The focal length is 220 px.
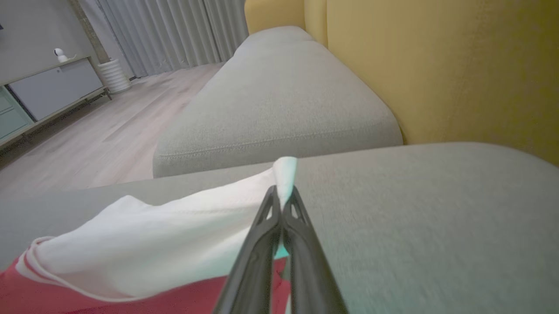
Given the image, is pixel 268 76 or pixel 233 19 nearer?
pixel 268 76

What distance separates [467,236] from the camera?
0.166 metres

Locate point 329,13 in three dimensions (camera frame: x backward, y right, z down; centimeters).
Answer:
(-109.2, 25.4, -83.6)

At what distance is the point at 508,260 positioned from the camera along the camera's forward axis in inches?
5.77

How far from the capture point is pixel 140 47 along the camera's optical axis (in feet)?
10.143

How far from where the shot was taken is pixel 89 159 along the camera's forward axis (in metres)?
1.282

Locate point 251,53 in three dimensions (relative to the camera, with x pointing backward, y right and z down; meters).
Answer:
(-1.100, -0.145, -0.623)

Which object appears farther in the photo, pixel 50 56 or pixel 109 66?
pixel 109 66

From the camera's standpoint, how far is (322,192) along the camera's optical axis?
0.753 ft

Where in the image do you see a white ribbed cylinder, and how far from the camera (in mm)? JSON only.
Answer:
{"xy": [115, 76], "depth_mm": 2578}

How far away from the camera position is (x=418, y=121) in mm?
409

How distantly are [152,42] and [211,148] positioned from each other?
363.6 centimetres

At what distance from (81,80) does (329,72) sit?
8.816 ft

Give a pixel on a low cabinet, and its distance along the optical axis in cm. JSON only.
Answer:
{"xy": [56, 87], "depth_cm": 183.3}

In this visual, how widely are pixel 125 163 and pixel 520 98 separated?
1487 mm

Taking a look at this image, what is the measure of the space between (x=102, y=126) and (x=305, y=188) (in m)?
2.176

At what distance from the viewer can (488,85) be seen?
304mm

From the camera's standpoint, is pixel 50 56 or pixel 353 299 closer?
pixel 353 299

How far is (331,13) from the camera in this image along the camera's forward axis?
103.2cm
